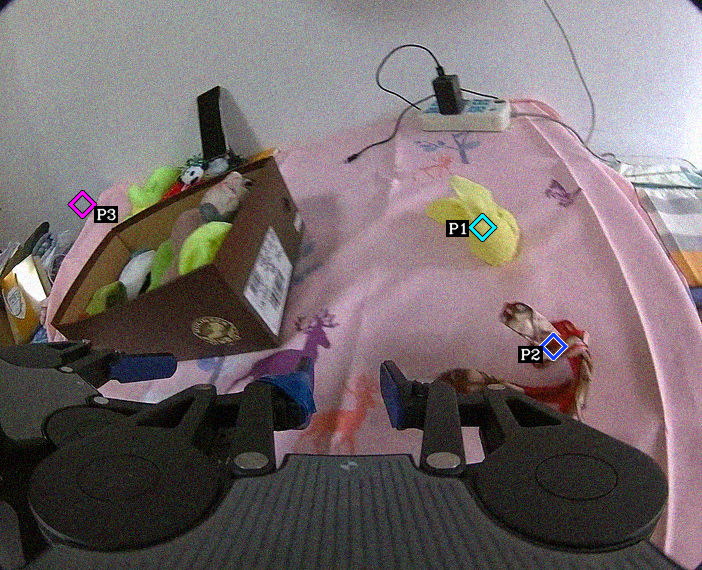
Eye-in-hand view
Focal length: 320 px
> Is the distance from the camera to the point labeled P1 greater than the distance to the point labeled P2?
yes
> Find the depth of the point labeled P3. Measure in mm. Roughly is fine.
roughly 853 millimeters
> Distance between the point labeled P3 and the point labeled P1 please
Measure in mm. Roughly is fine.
roughly 1249 millimeters
